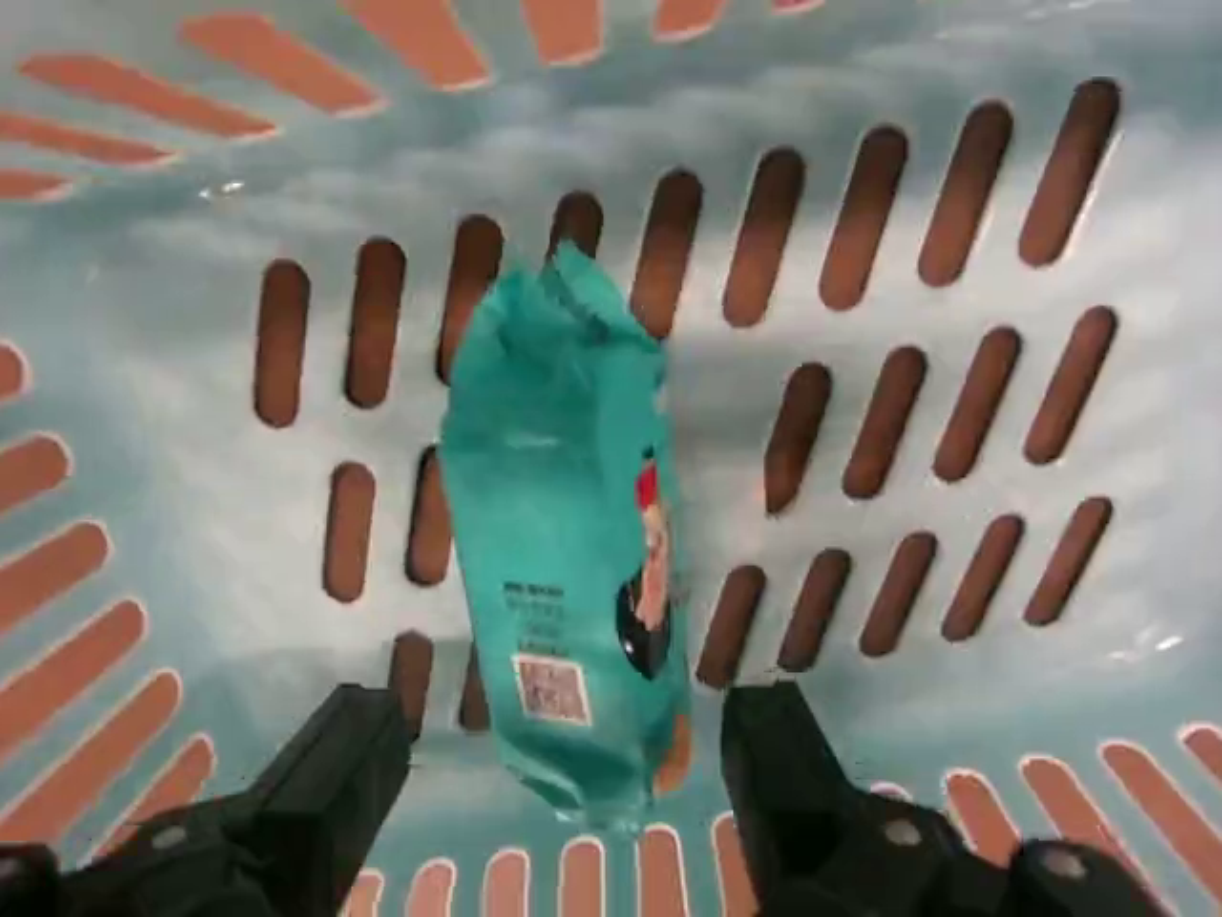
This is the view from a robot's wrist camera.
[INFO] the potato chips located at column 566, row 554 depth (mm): 134
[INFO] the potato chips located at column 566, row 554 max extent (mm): 113
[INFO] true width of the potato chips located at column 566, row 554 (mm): 42
